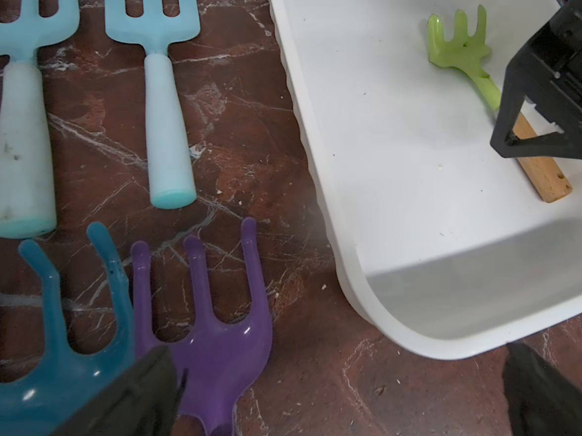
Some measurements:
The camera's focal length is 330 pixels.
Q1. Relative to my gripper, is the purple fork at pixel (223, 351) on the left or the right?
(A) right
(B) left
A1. B

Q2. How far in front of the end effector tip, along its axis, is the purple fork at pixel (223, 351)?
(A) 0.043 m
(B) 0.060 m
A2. B

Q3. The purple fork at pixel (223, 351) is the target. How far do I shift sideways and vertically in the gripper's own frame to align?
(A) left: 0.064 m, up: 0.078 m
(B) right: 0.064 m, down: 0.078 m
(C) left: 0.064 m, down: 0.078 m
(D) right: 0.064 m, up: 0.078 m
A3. C

